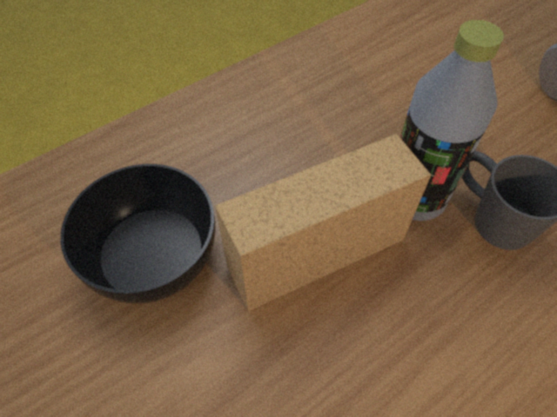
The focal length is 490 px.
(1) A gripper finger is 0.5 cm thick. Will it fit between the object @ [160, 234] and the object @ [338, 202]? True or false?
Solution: True.
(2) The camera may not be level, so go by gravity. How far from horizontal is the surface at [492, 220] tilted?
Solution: ~84 degrees.
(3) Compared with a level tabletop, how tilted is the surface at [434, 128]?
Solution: ~90 degrees.
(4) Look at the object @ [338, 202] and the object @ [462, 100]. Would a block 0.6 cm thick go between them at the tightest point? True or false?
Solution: True.
